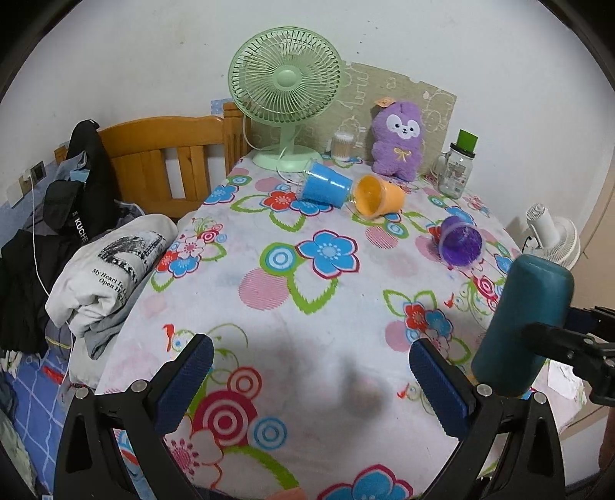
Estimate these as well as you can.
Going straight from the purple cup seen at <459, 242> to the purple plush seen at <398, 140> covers 30.4 centimeters.
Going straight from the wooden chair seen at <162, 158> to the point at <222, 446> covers 79.2 centimeters.
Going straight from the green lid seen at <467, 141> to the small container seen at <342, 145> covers 33.0 centimeters.
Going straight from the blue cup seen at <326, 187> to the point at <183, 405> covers 35.7 centimeters.
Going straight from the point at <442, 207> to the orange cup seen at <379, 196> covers 22.0 centimeters.
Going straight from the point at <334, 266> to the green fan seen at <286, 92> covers 32.6 centimeters.
